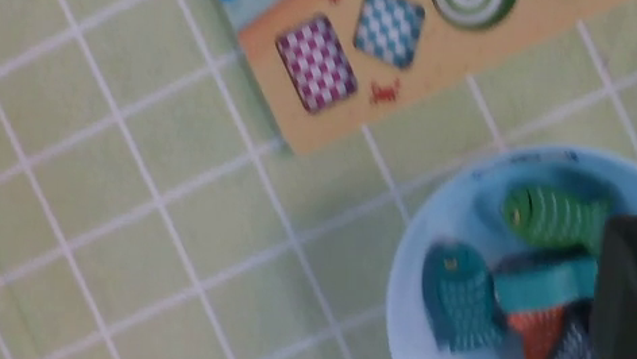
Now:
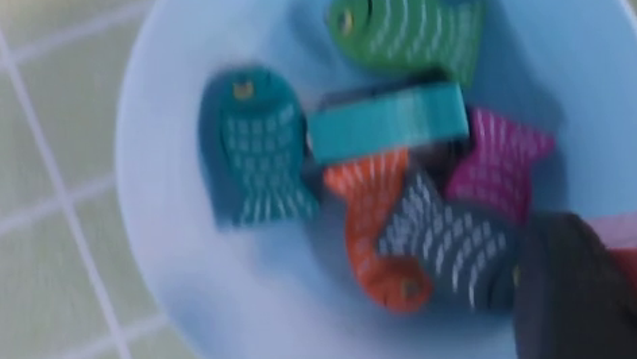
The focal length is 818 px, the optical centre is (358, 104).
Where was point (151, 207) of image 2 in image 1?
[405, 351]
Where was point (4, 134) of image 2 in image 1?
[295, 288]
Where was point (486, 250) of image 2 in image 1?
out of view
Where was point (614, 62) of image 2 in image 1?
out of view
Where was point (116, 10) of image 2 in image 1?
[360, 205]
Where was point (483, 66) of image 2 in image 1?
hidden
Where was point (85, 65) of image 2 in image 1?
[343, 242]
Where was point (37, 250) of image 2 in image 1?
out of view
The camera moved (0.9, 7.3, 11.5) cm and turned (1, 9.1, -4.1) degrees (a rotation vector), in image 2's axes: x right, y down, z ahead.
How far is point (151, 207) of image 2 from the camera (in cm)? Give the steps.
In image 1: (405, 351)
Lens distortion: small
Corrected for the turn = (405, 351) rotated by (-1, -9.1, 4.1) degrees = (256, 366)
Disparity in y = 366 - 207 = 159 px
Pixels from centre = 366 - 104 = 262 px
Depth = (focal length * move down - pixels from centre * move ahead) / disparity = (818 * 7.3 - 262 * 11.5) / 159 = (5971.4 - 3013) / 159 = 2958.4 / 159 = 18.6 cm
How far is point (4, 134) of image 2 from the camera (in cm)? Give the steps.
In image 1: (295, 288)
Lens distortion: small
Corrected for the turn = (295, 288) rotated by (-1, -9.1, 4.1) degrees = (147, 298)
Disparity in y = 298 - 134 = 164 px
Pixels from centre = 298 - 104 = 194 px
Depth = (focal length * move down - pixels from centre * move ahead) / disparity = (818 * 7.3 - 194 * 11.5) / 164 = (5971.4 - 2231) / 164 = 3740.4 / 164 = 22.8 cm
